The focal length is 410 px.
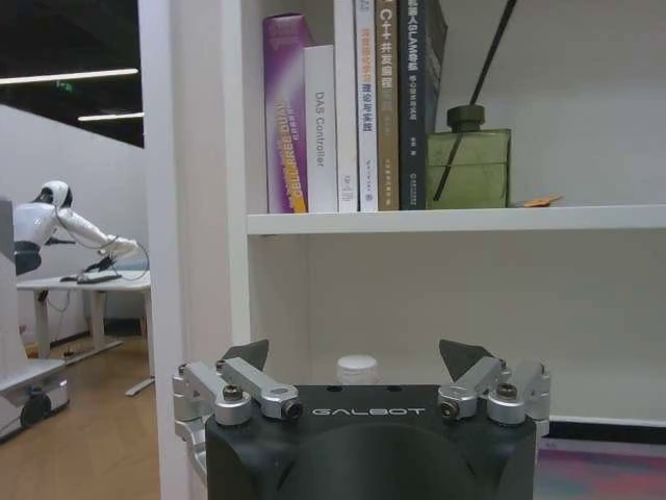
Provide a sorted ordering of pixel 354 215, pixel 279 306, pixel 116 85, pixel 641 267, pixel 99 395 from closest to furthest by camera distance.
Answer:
pixel 354 215 < pixel 279 306 < pixel 641 267 < pixel 99 395 < pixel 116 85

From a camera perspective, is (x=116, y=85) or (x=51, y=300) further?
(x=116, y=85)

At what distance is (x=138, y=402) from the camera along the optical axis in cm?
248.8

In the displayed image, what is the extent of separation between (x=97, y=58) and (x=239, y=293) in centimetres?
548.9

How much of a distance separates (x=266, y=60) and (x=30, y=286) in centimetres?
305.6

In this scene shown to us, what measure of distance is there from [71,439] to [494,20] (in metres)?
2.52

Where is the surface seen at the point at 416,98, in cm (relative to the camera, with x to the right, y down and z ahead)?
(7.8, -14.9, 38.7)

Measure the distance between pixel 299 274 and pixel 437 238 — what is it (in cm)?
19.8

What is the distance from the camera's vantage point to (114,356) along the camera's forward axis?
10.961 feet

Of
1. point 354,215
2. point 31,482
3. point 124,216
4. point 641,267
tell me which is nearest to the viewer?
point 354,215

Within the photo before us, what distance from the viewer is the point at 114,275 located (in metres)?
2.82

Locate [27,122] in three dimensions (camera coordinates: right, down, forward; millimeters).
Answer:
(-2573, -1119, 3405)

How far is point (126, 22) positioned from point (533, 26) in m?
4.96

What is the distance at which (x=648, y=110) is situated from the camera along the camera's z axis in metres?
0.52

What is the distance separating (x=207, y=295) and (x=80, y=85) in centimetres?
556.0

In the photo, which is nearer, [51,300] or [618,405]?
[618,405]

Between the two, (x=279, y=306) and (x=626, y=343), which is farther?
(x=626, y=343)

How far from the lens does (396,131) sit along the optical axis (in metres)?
0.39

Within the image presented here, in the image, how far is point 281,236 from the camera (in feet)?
1.54

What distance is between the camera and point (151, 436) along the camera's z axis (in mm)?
2064

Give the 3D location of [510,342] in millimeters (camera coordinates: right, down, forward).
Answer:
(245, 120, 567)

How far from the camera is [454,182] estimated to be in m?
0.45

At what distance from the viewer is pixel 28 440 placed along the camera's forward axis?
2077mm
